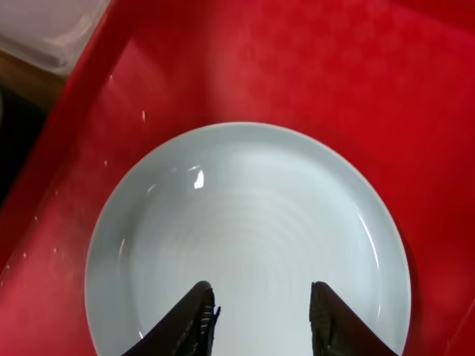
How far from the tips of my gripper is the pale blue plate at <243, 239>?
It's 4.2 inches.
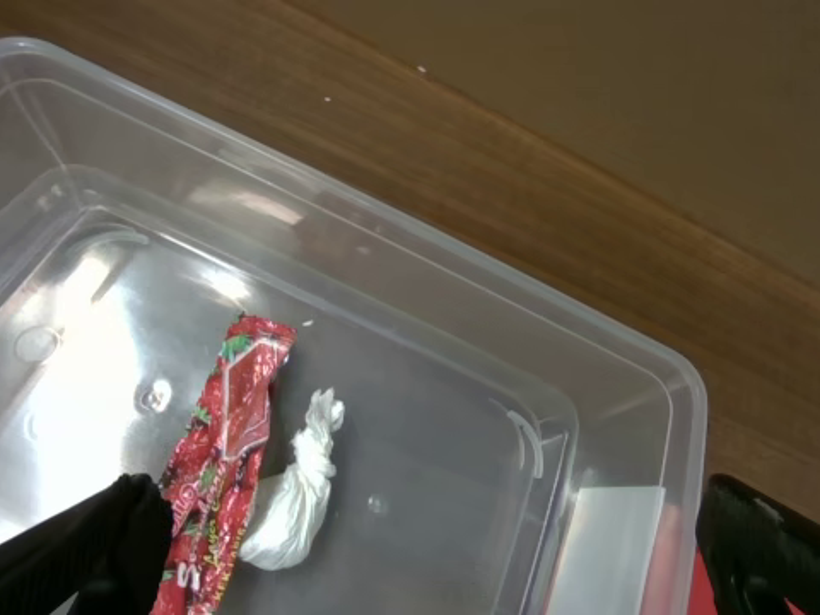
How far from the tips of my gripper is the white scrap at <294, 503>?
It's 6.6 inches.
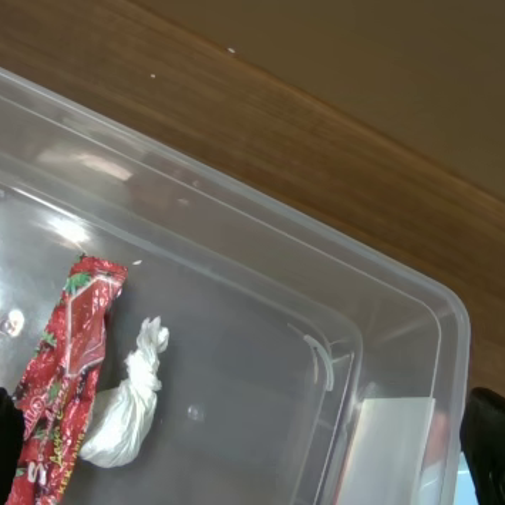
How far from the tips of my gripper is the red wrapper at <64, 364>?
It's 7.1 inches.
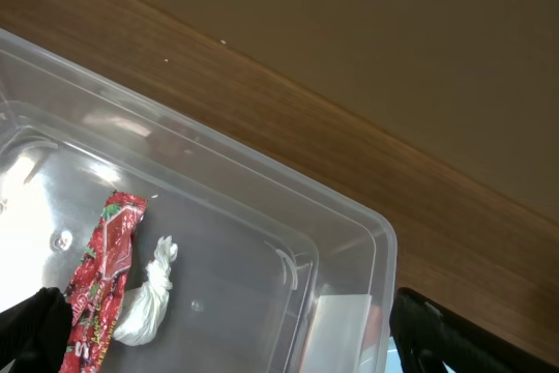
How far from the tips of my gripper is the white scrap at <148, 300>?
It's 6.6 inches.
